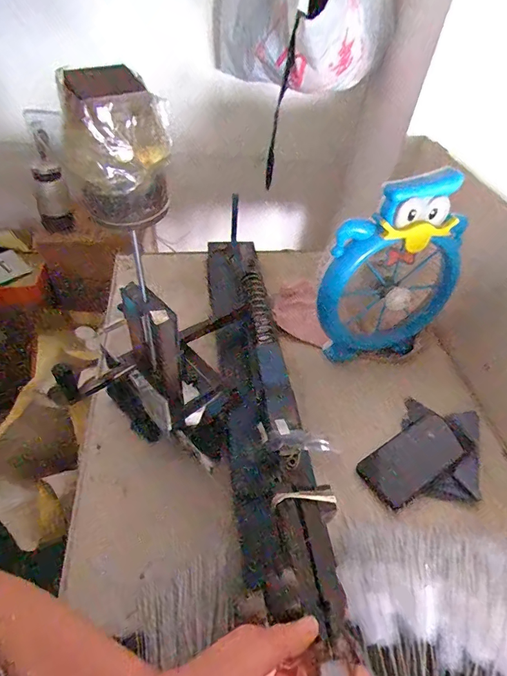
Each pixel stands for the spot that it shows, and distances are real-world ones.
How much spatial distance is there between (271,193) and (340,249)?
0.64 meters

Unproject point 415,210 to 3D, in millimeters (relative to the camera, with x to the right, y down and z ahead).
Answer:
(216, -170, 530)

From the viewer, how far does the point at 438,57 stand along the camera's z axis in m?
0.71

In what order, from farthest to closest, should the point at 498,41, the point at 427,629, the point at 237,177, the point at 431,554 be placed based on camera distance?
the point at 237,177 → the point at 498,41 → the point at 431,554 → the point at 427,629

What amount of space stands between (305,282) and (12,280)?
20.68 inches

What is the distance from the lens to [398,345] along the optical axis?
2.340 ft

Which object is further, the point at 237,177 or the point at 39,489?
the point at 237,177

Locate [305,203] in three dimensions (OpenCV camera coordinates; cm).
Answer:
(16.2, -42.0, 124.3)

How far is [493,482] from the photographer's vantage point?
55.9 centimetres

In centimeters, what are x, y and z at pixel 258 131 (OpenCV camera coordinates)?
(1.5, -54.6, 105.4)

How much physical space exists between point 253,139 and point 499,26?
565mm

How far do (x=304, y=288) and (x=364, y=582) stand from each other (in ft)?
1.75

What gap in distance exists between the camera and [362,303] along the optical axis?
669 millimetres

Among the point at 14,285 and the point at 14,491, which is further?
the point at 14,491

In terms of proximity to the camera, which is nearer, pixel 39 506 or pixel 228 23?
pixel 39 506

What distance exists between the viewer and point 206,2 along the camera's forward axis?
720 millimetres

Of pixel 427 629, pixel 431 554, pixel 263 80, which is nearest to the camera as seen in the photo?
pixel 427 629

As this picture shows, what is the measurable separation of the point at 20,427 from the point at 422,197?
0.67 m

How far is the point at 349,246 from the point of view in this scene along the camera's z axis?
575mm

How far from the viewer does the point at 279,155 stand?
1038 millimetres

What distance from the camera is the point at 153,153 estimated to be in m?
0.25

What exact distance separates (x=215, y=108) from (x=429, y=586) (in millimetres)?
940

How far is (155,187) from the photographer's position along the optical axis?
0.883 feet
